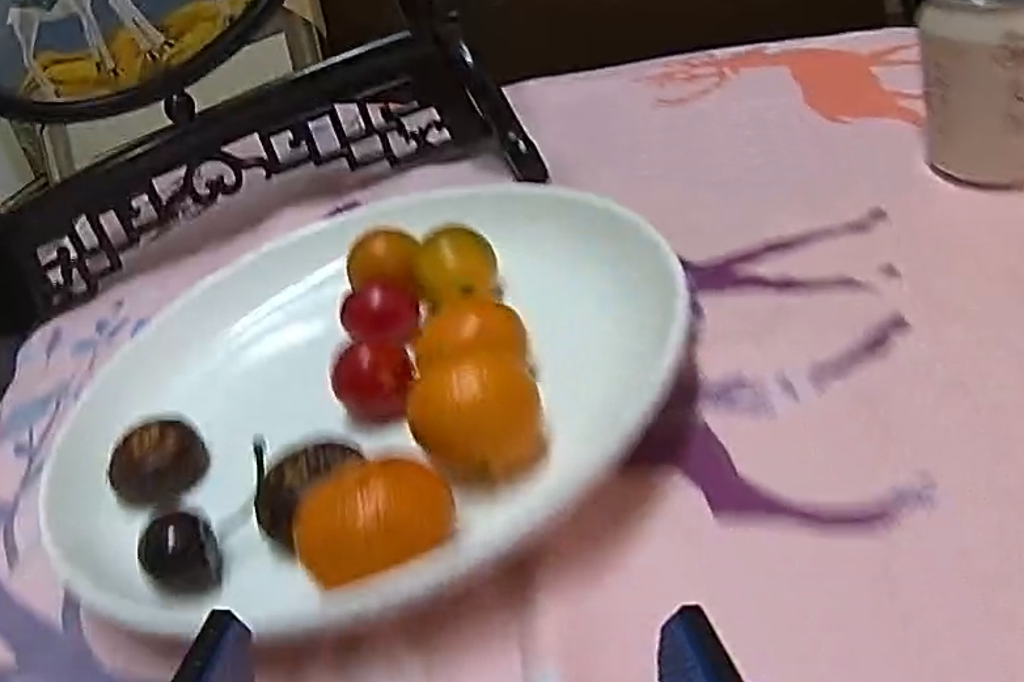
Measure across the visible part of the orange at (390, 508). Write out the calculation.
Physical size ≈ 4.6 cm
Endpoints: (295, 547), (448, 485)
Size in the image = sqrt((448 - 295)^2 + (547 - 485)^2) = 165 px
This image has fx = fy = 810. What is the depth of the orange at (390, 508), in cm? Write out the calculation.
Distance = focal length * physical size / size in the image = 810 * 4.6 / 165 = 22.6 cm
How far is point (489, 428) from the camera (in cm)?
23.2
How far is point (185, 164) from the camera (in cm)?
47.8
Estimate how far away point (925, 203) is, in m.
0.313
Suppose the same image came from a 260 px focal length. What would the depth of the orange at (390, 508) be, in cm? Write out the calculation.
Distance = focal length * physical size / size in the image = 260 * 4.6 / 165 = 7.2 cm
